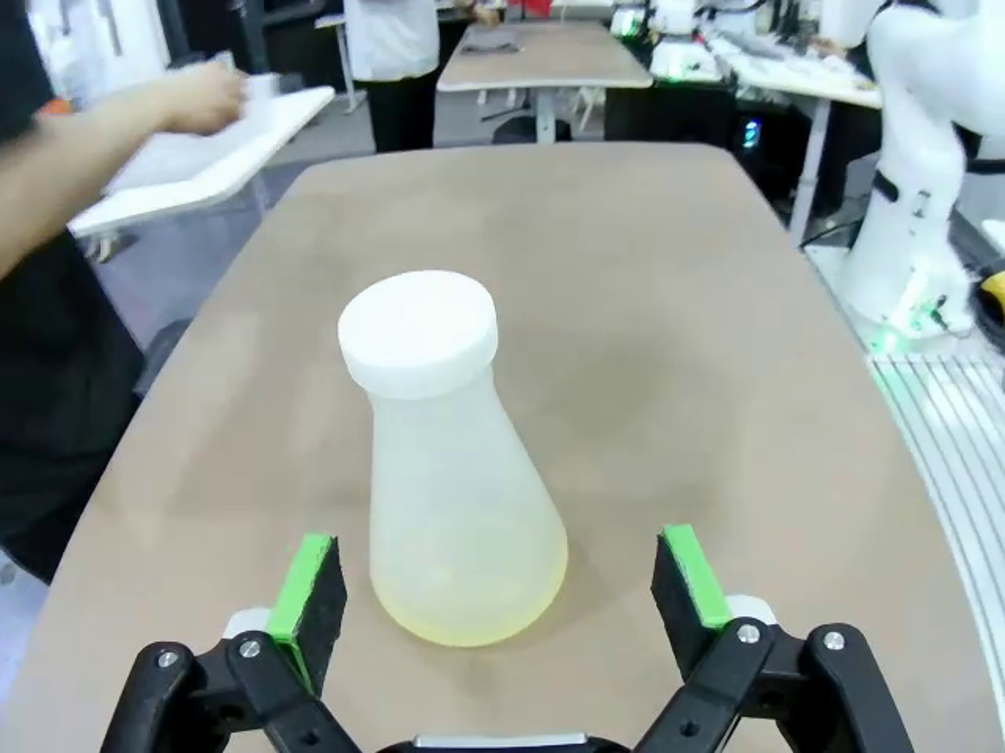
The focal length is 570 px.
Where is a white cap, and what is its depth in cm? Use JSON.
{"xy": [420, 333], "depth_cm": 17.2}
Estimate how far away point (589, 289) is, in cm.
47.1
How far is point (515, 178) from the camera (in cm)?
64.1
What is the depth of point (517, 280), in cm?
48.8
